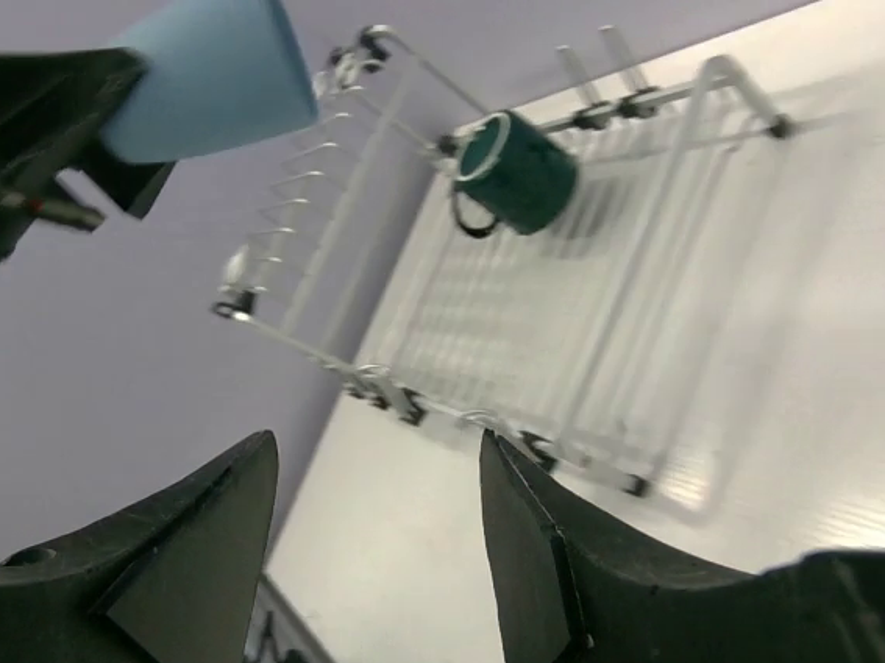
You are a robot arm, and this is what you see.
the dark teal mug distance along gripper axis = 392 mm
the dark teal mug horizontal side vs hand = right
